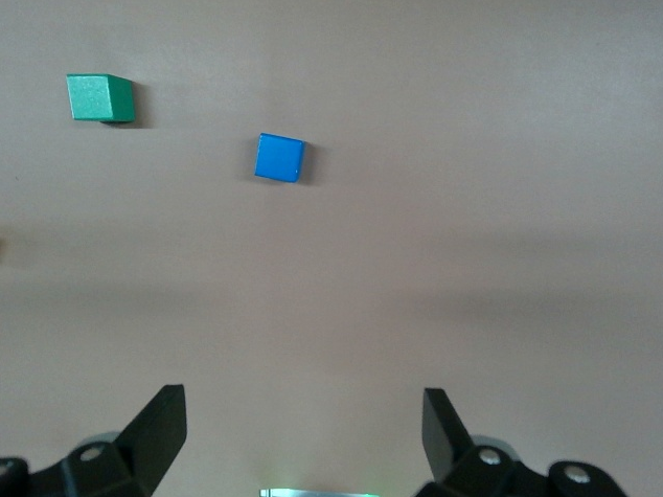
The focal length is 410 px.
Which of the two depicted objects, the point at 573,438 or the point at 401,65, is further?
the point at 573,438

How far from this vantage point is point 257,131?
20.03 inches

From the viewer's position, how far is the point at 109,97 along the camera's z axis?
0.461 meters

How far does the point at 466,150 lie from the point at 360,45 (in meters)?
0.181

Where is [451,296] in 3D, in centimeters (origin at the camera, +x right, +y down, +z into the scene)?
(16.4, 6.6, 55.2)

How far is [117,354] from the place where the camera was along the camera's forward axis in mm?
599

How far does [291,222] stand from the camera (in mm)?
536

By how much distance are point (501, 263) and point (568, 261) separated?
0.088 m

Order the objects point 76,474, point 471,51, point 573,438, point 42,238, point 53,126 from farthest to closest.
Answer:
point 573,438 > point 42,238 > point 53,126 > point 471,51 > point 76,474

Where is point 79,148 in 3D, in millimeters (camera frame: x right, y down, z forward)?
(-326, -130, 524)

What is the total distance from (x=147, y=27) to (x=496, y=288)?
0.550m

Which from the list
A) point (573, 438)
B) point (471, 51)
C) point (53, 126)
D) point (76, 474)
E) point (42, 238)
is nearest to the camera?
point (76, 474)

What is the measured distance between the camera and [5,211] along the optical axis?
550mm

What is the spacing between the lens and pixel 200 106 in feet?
1.655

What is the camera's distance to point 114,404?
2.039 feet

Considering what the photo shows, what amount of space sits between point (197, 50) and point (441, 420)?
0.507m

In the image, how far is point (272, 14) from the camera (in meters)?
0.474

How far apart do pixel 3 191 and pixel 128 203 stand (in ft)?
0.559

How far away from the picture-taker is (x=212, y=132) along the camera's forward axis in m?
0.512

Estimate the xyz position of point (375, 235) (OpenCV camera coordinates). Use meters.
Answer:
(0.059, -0.016, 0.536)

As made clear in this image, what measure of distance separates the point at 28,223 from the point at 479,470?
2.123 ft

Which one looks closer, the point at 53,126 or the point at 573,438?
the point at 53,126

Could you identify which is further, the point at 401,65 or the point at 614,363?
the point at 614,363
